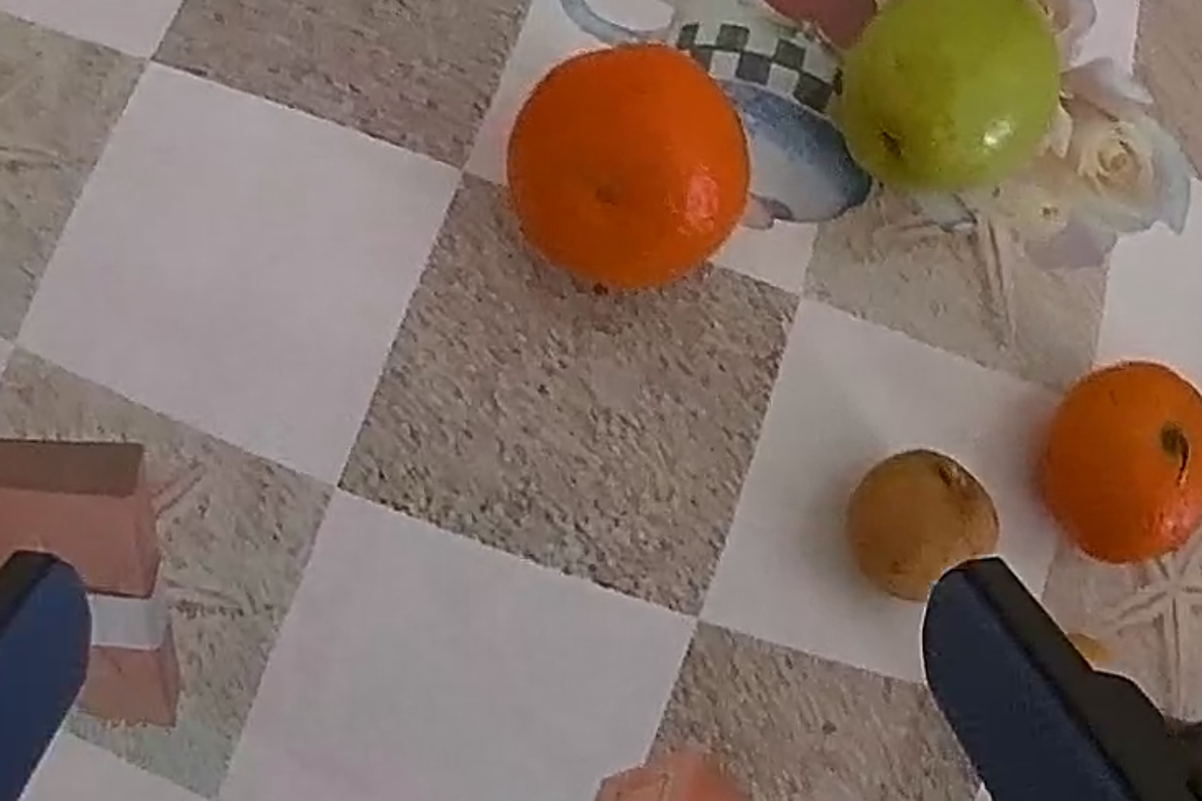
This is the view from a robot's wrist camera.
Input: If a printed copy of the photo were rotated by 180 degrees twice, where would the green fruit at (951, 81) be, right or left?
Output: right
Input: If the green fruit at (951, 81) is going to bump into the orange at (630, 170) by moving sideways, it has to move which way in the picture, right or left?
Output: left
